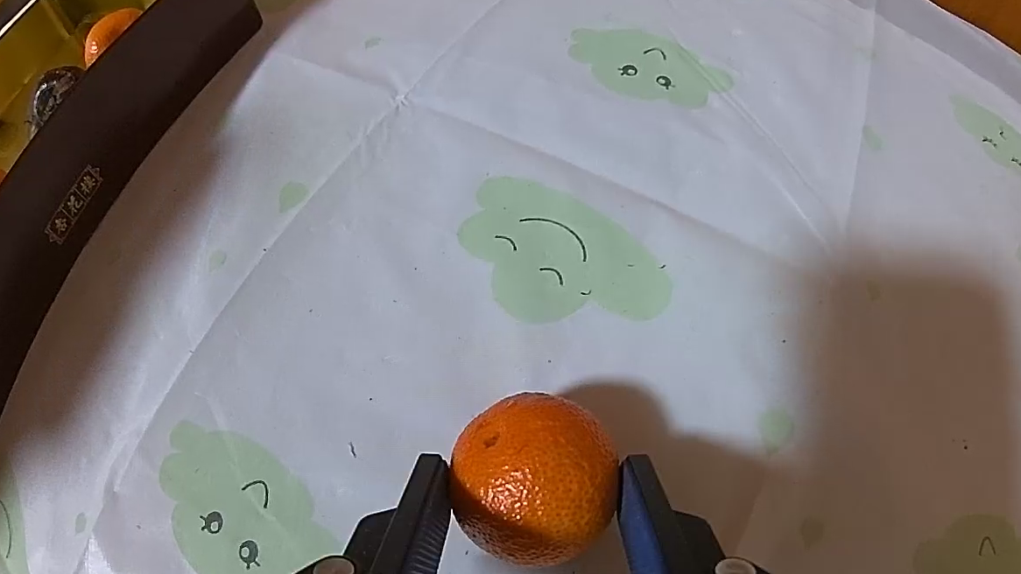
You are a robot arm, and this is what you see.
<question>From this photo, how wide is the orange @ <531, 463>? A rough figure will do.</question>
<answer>About 3 centimetres</answer>
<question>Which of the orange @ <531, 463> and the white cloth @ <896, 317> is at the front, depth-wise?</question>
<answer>The orange</answer>
